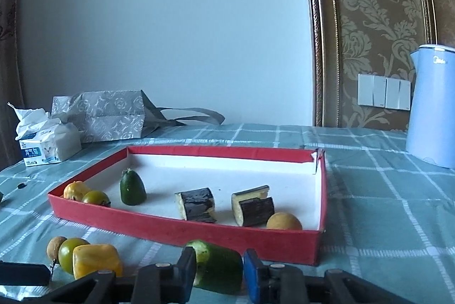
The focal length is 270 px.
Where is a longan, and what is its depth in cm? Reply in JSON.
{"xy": [283, 221], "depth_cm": 21.8}
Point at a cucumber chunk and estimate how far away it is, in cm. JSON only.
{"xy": [218, 265], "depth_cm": 13.9}
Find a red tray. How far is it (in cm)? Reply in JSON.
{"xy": [173, 230], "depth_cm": 22.6}
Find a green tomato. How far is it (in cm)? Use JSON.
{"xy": [68, 254], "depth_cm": 19.3}
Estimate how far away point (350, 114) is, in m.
0.662
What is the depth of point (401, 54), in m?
0.547
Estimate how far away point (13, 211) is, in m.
0.319
